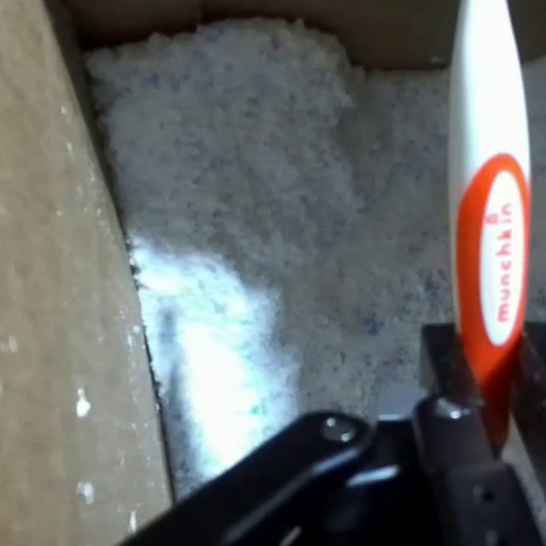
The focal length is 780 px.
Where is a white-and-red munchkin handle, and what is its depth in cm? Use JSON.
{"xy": [489, 123], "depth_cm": 14.7}
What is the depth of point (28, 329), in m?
0.108
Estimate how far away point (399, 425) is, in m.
0.132
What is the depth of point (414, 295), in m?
0.256
